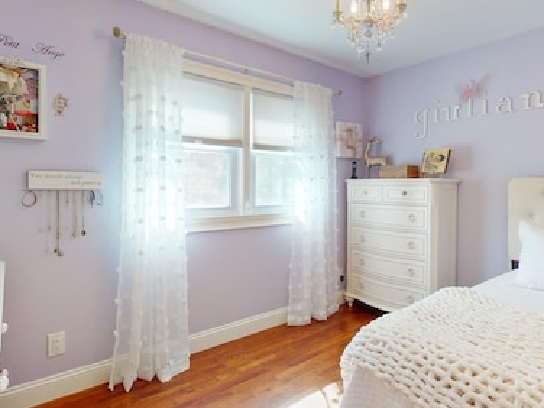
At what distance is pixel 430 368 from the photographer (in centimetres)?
111

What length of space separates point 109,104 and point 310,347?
2.15m

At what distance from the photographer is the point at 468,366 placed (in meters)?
1.06

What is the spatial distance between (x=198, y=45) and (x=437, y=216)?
2217mm

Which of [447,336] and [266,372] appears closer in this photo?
[447,336]

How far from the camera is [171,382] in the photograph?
2.21 m

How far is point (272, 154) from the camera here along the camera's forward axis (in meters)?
2.95

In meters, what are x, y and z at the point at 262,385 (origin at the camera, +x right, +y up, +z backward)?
(-0.05, -1.09, -2.14)

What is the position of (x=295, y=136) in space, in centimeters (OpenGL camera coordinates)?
(22, 59, -294)

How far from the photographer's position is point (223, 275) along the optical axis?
2692mm

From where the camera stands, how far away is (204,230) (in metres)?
2.56

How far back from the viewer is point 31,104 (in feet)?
6.25

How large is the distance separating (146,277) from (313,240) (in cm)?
140

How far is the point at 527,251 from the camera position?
203 centimetres

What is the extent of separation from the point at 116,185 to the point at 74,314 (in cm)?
78

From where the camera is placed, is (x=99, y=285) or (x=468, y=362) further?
(x=99, y=285)

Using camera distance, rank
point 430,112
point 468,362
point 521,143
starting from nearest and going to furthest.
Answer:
point 468,362 < point 521,143 < point 430,112

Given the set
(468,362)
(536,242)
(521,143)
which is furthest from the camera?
(521,143)

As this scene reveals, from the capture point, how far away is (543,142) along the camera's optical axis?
234 centimetres

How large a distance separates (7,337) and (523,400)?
7.51 feet

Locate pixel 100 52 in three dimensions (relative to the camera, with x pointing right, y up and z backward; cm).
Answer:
(-102, 91, -210)

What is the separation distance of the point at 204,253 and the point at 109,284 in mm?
644
